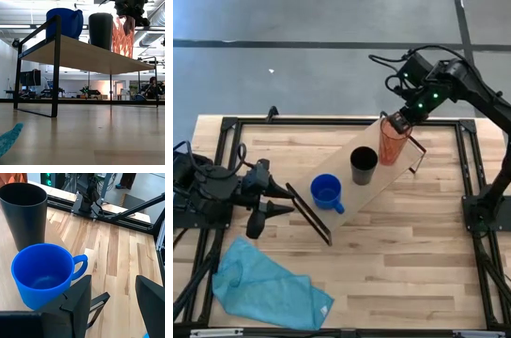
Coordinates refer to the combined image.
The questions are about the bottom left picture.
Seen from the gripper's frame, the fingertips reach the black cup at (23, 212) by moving 138 mm left, 42 mm up and 151 mm forward.
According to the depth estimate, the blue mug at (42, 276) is 278 mm from the camera.
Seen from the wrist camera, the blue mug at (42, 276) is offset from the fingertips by 124 mm left.
